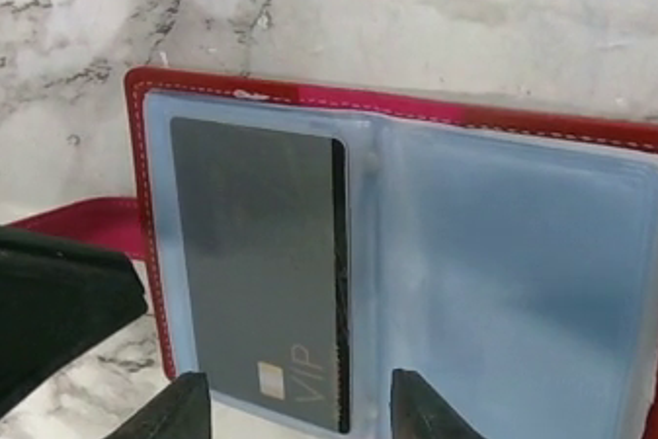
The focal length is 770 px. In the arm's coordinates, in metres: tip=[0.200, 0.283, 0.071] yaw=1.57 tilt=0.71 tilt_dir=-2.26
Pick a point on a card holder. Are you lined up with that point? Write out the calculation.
Card holder: at (500, 258)
Where the gripper would land, going straight down: (411, 297)
Gap right in the picture ≈ 0.022 m
Gap up in the picture ≈ 0.015 m
Picture right, in the arm's axes = (cos(yaw), sin(yaw)) = (cos(1.57), sin(1.57)) = (0.001, 1.000)
Picture up, in the arm's axes = (-sin(yaw), cos(yaw)) = (-1.000, 0.001)
Move = gap right × picture right + gap up × picture up = 0.022 × (0.001, 1.000) + 0.015 × (-1.000, 0.001) = (-0.015, 0.022) m
New position = tip + move = (0.200, 0.283) + (-0.015, 0.022) = (0.185, 0.305) m
Distance to move = √((-0.015)² + 0.022²) = 0.027 m
Lined up (within 0.02 m)? 0.027 ≥ 0.02, so no
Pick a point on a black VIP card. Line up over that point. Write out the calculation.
Black VIP card: at (260, 194)
Where the gripper would land, going straight down: (411, 297)
Gap right in the picture ≈ -0.043 m
Gap up in the picture ≈ 0.019 m
Picture right, in the arm's axes = (cos(yaw), sin(yaw)) = (cos(1.57), sin(1.57)) = (0.001, 1.000)
Picture up, in the arm's axes = (-sin(yaw), cos(yaw)) = (-1.000, 0.001)
Move = gap right × picture right + gap up × picture up = -0.043 × (0.001, 1.000) + 0.019 × (-1.000, 0.001) = (-0.019, -0.043) m
New position = tip + move = (0.200, 0.283) + (-0.019, -0.043) = (0.181, 0.240) m
Distance to move = √((-0.019)² + (-0.043)²) = 0.047 m
Lined up already (within 0.02 m)? 0.047 ≥ 0.02, so no
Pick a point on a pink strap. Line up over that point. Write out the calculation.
Pink strap: at (104, 223)
Where the gripper would land, going straight down: (411, 297)
Gap right in the picture ≈ -0.105 m
Gap up in the picture ≈ -0.001 m
Picture right, in the arm's axes = (cos(yaw), sin(yaw)) = (cos(1.57), sin(1.57)) = (0.001, 1.000)
Picture up, in the arm's axes = (-sin(yaw), cos(yaw)) = (-1.000, 0.001)
Move = gap right × picture right + gap up × picture up = -0.105 × (0.001, 1.000) + (-0.001) × (-1.000, 0.001) = (0.001, -0.105) m
New position = tip + move = (0.200, 0.283) + (0.001, -0.105) = (0.201, 0.178) m
Distance to move = √(0.001² + (-0.105)²) = 0.105 m
Lined up already (within 0.02 m)? 0.105 ≥ 0.02, so no
